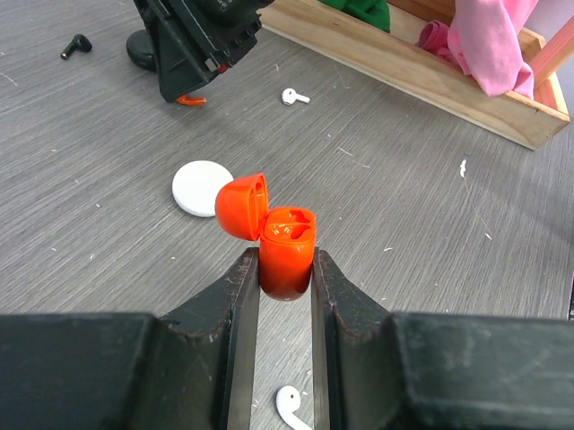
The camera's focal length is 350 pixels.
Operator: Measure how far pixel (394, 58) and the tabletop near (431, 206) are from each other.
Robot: 20 centimetres
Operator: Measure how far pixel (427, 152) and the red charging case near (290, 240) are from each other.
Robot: 33 centimetres
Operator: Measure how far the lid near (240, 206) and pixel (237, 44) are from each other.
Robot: 20 centimetres
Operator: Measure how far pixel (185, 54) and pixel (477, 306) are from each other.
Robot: 32 centimetres
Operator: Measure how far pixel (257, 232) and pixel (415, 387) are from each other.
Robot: 10 centimetres
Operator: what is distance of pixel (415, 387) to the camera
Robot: 4 centimetres
